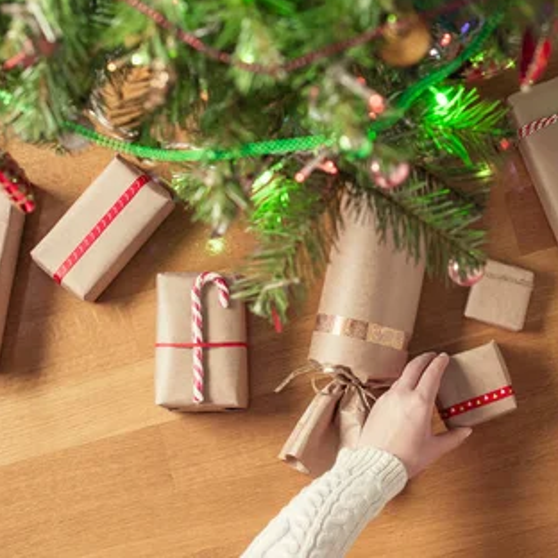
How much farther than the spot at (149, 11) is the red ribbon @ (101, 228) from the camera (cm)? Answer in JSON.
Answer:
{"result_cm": 50}
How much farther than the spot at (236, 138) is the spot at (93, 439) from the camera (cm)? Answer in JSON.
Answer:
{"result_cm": 45}
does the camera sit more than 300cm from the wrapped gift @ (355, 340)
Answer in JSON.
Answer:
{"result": false}
